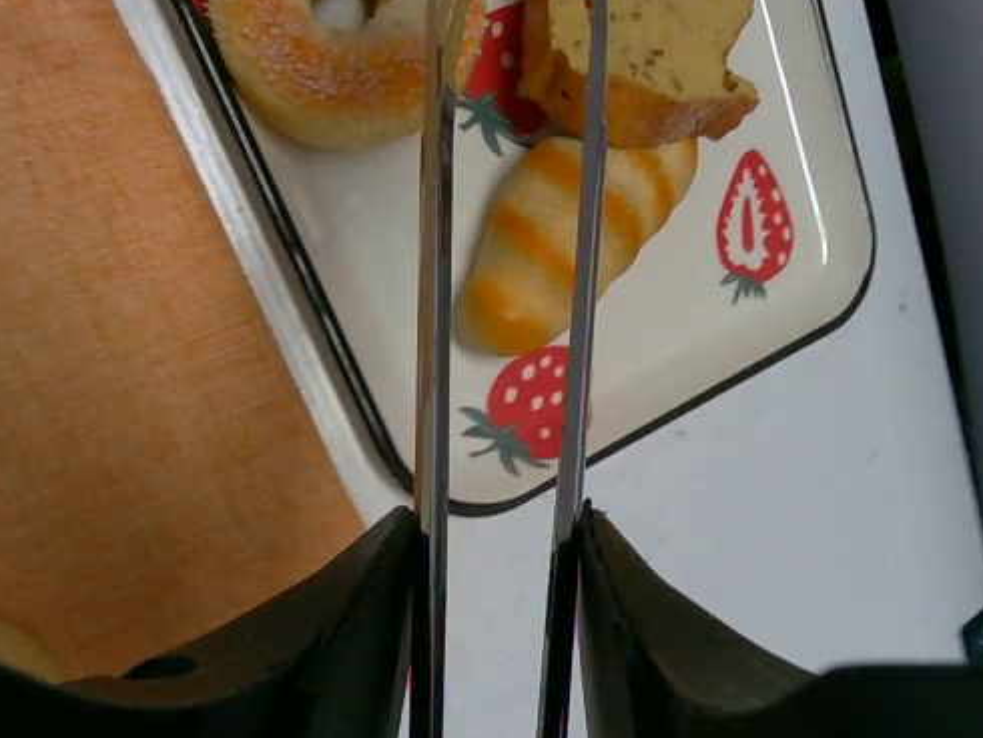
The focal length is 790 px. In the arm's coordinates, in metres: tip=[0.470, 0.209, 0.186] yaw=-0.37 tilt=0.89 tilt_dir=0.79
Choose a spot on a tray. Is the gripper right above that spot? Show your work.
Tray: at (801, 305)
Where the gripper would land: (325, 444)
Gap right in the image ≈ 0.229 m
Gap up in the image ≈ 0.059 m
Image right, in the arm's axes = (cos(yaw), sin(yaw)) = (cos(-0.37), sin(-0.37)) = (0.932, -0.362)
Image up, in the arm's axes = (-sin(yaw), cos(yaw)) = (0.362, 0.932)
Move = gap right × image right + gap up × image up = 0.229 × (0.932, -0.362) + 0.059 × (0.362, 0.932) = (0.235, -0.028) m
New position = tip + move = (0.470, 0.209) + (0.235, -0.028) = (0.705, 0.181) m
Length of the move = √(0.235² + (-0.028)²) = 0.237 m
Lined up (within 0.02 m)? 0.237 ≥ 0.02, so no
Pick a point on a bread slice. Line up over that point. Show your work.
Bread slice: at (661, 35)
Where the gripper would land: (325, 444)
Gap right in the image ≈ 0.114 m
Gap up in the image ≈ 0.151 m
Image right, in the arm's axes = (cos(yaw), sin(yaw)) = (cos(-0.37), sin(-0.37)) = (0.932, -0.362)
Image up, in the arm's axes = (-sin(yaw), cos(yaw)) = (0.362, 0.932)
Move = gap right × image right + gap up × image up = 0.114 × (0.932, -0.362) + 0.151 × (0.362, 0.932) = (0.161, 0.099) m
New position = tip + move = (0.470, 0.209) + (0.161, 0.099) = (0.631, 0.308) m
Length of the move = √(0.161² + 0.099²) = 0.189 m
Lined up already (within 0.02 m)? 0.189 ≥ 0.02, so no
